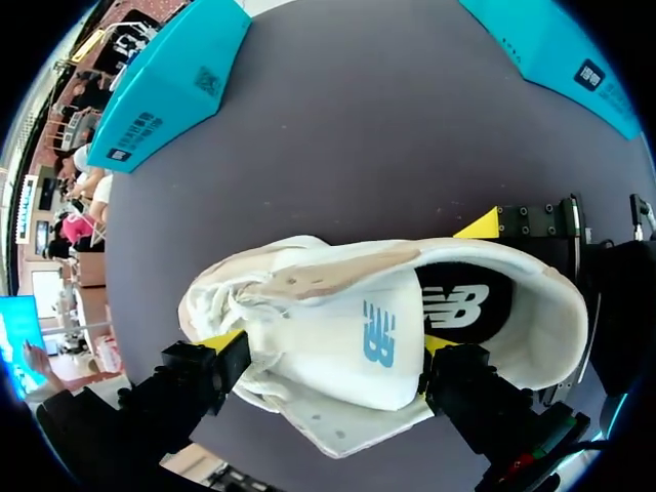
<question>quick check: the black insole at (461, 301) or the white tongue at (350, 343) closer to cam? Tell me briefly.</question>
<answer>It looks like the white tongue is nearer.</answer>
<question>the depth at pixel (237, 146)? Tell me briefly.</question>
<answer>8.5 in or so.</answer>
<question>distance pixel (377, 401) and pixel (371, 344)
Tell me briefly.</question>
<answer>~1.2 in</answer>
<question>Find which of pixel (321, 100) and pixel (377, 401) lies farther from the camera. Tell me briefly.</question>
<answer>Looks like pixel (321, 100).</answer>
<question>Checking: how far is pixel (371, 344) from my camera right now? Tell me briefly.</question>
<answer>That's 3.1 in.</answer>
